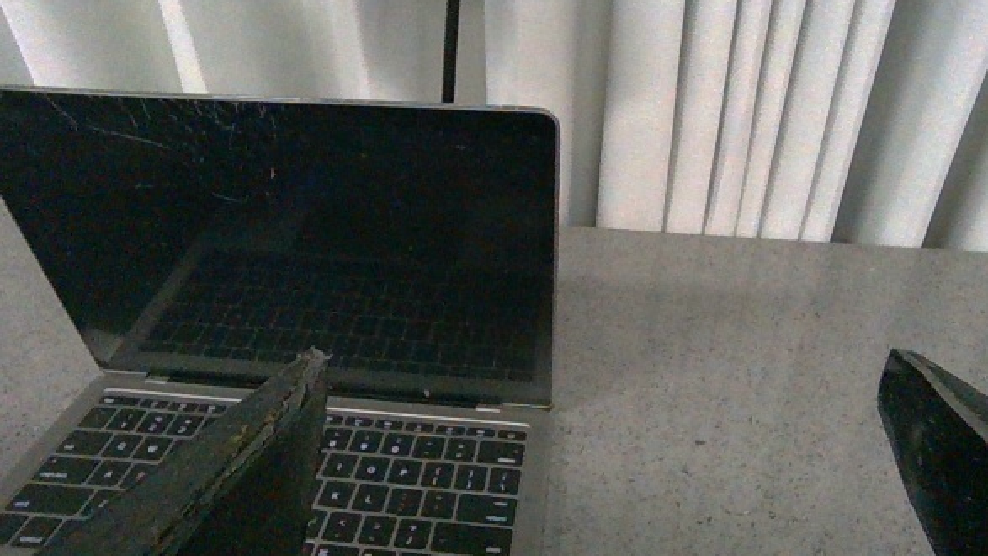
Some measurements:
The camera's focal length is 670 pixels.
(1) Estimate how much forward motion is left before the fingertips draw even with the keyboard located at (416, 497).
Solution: Approximately 16.5 centimeters.
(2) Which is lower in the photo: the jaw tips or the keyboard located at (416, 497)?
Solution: The keyboard located at (416, 497) is lower in the photo.
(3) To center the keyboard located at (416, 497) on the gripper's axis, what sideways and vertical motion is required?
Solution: Move 7.6 centimeters to the left and 24.5 centimeters down.
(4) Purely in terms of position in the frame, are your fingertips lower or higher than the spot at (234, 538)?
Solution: The fingertips are higher in the frame.
